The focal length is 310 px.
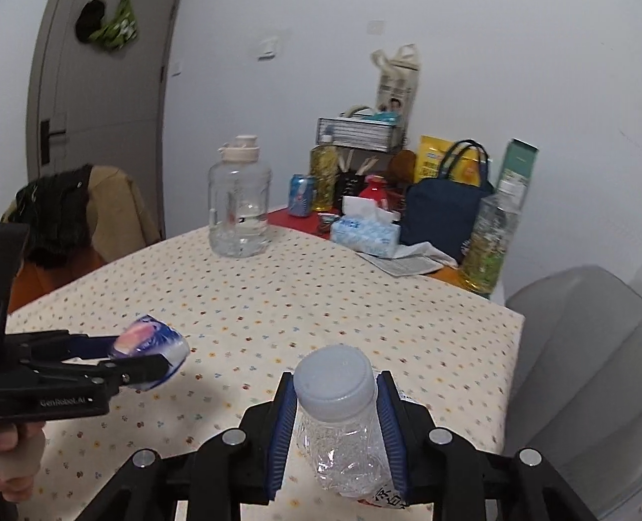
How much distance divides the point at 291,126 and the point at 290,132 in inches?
1.19

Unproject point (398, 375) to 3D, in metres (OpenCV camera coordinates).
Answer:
(0.092, 0.135, 0.336)

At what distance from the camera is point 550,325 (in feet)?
1.54

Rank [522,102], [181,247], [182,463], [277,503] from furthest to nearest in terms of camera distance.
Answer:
[522,102], [181,247], [277,503], [182,463]

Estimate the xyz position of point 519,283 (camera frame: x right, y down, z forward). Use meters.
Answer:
(0.672, 0.058, 0.886)

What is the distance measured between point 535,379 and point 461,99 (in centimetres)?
83.1

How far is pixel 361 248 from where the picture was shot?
0.64 metres

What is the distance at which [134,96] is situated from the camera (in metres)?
1.35

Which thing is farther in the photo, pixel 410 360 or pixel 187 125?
pixel 187 125

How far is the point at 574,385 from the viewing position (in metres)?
0.38

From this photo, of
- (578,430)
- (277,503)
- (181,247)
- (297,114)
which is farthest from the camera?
(297,114)

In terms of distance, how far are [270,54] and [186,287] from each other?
1.14m

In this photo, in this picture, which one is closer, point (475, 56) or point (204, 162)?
point (475, 56)

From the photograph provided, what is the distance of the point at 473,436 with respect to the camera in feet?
0.84

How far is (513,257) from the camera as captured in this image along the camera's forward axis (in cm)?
87.6

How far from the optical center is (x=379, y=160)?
91.7 centimetres

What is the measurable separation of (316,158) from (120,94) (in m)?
1.35

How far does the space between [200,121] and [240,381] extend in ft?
5.01

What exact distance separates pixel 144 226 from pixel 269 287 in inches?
17.95

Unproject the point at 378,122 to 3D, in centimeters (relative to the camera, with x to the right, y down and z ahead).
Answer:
(16.9, -42.4, 85.5)

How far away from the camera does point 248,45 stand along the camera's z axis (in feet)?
3.73

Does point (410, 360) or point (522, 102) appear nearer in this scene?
point (410, 360)

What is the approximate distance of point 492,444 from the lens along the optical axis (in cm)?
24.9
